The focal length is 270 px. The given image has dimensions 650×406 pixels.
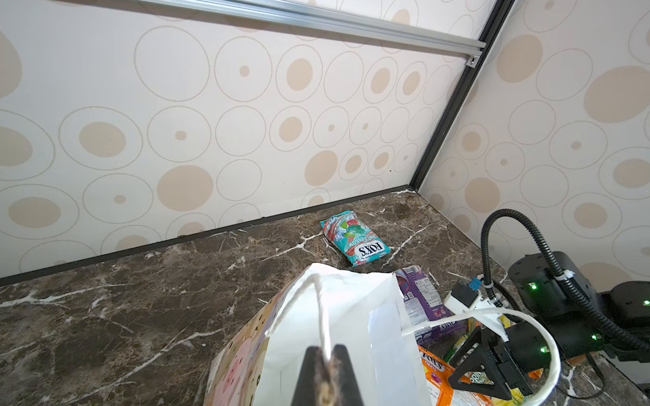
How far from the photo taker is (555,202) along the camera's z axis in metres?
0.687

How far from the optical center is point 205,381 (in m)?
0.399

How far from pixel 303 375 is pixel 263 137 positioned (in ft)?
1.814

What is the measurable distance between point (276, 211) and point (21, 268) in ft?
1.595

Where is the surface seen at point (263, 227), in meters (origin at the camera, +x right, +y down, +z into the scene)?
(-0.150, 0.055, 0.657)

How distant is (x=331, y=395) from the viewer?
0.070 meters

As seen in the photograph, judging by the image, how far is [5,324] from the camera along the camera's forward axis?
39.7 centimetres

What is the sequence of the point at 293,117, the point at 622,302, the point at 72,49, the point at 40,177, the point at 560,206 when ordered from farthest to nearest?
the point at 560,206 → the point at 293,117 → the point at 40,177 → the point at 72,49 → the point at 622,302

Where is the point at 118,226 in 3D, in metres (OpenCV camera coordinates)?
(-0.400, 0.042, 0.523)

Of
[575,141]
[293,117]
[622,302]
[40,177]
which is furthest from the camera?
[575,141]

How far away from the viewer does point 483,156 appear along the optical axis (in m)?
0.815

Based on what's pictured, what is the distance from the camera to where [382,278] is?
258 millimetres

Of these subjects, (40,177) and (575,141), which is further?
(575,141)

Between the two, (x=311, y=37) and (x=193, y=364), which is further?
(x=311, y=37)

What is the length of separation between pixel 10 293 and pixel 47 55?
0.353 meters

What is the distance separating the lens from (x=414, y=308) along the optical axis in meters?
0.544

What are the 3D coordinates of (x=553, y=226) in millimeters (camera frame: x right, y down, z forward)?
(593, 57, 697)

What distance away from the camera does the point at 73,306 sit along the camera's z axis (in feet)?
1.424

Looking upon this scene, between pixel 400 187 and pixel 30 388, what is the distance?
957 mm

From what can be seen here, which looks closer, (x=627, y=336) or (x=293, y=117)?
(x=627, y=336)

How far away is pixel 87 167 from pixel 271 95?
12.96 inches

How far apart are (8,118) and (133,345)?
33.8 centimetres

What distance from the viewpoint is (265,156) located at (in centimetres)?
61.7
